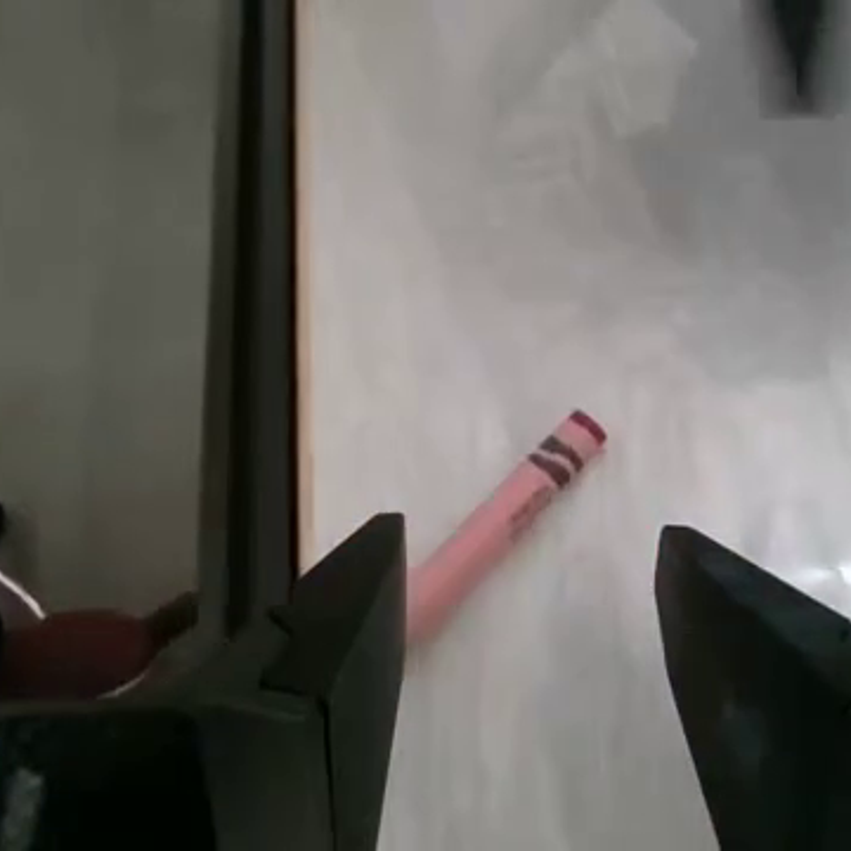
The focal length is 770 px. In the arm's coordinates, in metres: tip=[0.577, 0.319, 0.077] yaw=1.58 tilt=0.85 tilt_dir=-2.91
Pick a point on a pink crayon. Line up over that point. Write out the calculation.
Pink crayon: at (459, 566)
Going straight down, the gripper lands at: (576, 638)
Gap right in the picture ≈ -0.023 m
Gap up in the picture ≈ 0.014 m
Picture right, in the arm's axes = (cos(yaw), sin(yaw)) = (cos(1.58), sin(1.58)) = (-0.009, 1.000)
Picture up, in the arm's axes = (-sin(yaw), cos(yaw)) = (-1.000, -0.009)
Move = gap right * picture right + gap up * picture up = -0.023 * (-0.009, 1.000) + 0.014 * (-1.000, -0.009) = (-0.014, -0.023) m
Target = tip + move = (0.577, 0.319) + (-0.014, -0.023) = (0.563, 0.296) m
Length of the move = sqrt((-0.014)^2 + (-0.023)^2) = 0.027 m
Lined up to begin with (within 0.02 m)? 0.027 >= 0.02, so no
